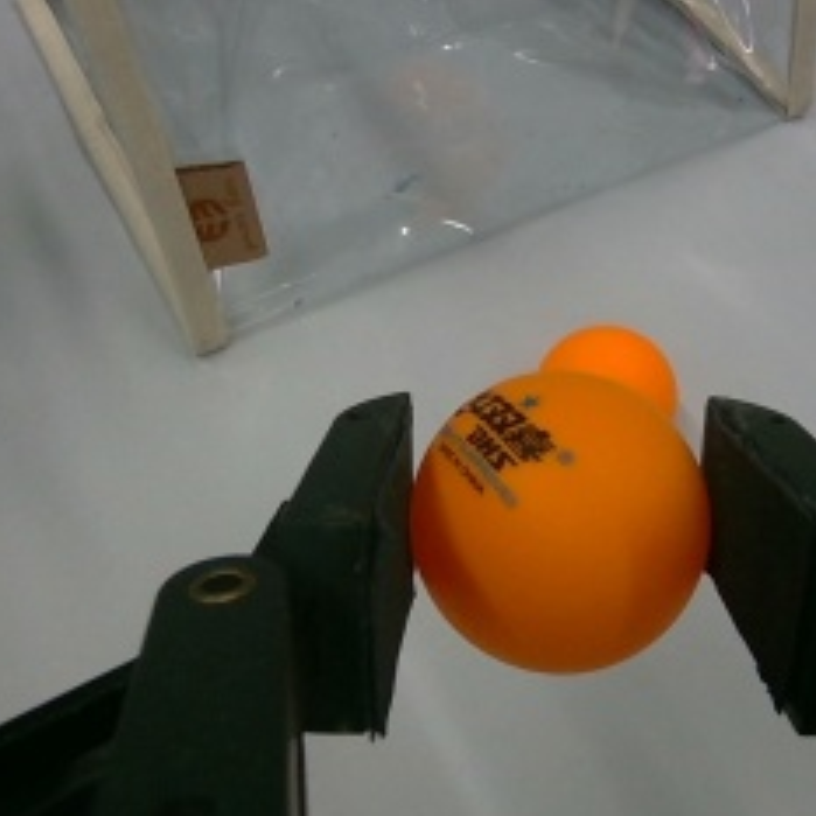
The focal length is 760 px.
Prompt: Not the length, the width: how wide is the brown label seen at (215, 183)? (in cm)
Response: 1.7 cm

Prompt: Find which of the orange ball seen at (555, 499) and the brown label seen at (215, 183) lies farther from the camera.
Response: The brown label

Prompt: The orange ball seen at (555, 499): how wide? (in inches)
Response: 1.3 in

